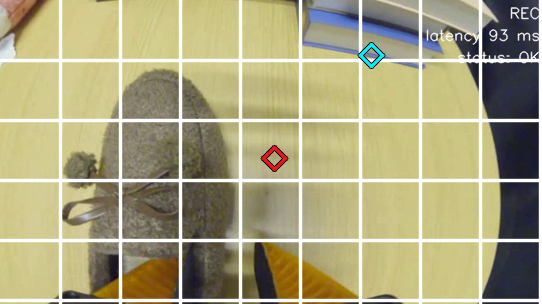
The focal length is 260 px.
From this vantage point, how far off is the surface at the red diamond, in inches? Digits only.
7.8

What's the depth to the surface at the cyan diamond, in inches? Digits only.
9.8

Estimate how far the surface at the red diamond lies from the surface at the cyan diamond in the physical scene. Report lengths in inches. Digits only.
6.8

